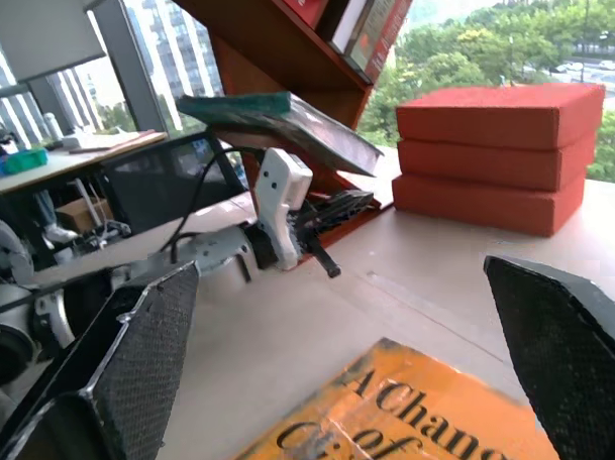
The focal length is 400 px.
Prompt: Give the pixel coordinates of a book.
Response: (280, 118)

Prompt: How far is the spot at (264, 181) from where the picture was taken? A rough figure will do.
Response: ~341mm

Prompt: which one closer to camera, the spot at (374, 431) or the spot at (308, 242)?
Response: The spot at (374, 431)

